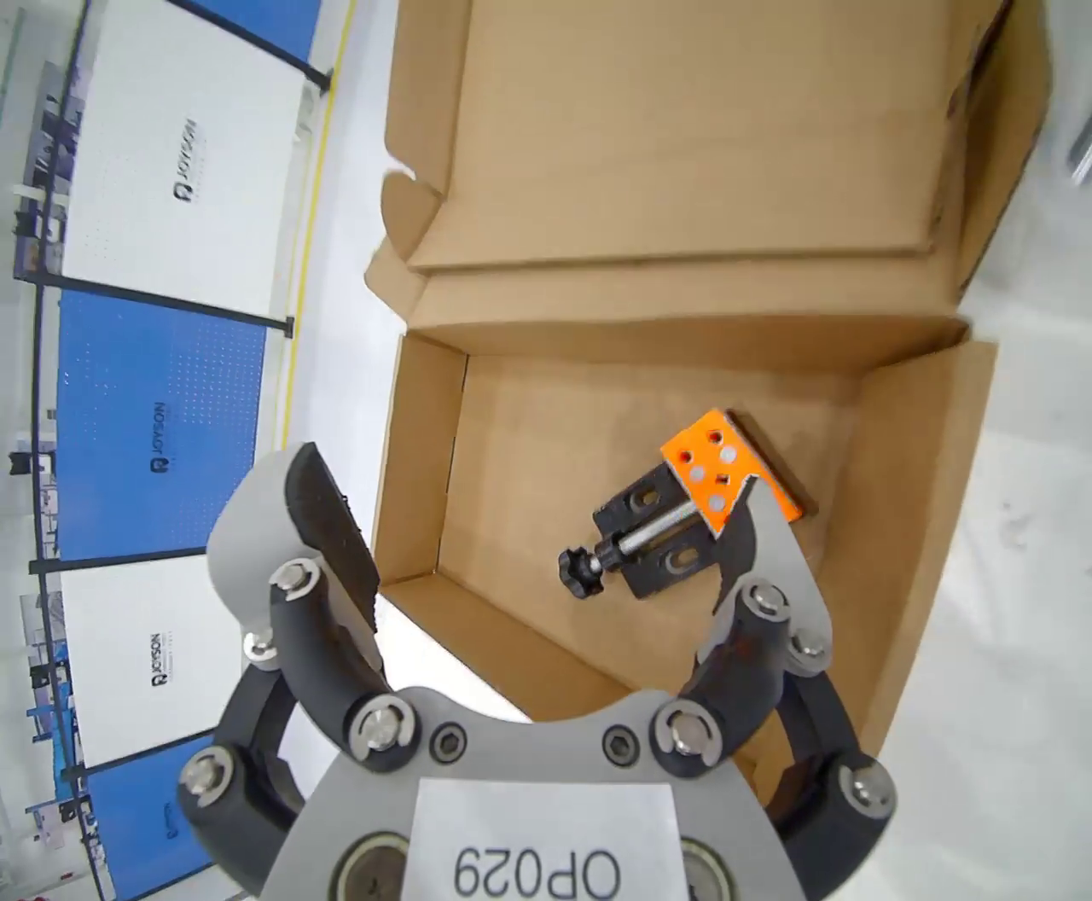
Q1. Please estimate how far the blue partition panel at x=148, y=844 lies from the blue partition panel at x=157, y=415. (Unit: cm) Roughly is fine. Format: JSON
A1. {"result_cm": 307}

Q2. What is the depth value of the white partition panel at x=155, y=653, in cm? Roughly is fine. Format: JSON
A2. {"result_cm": 241}

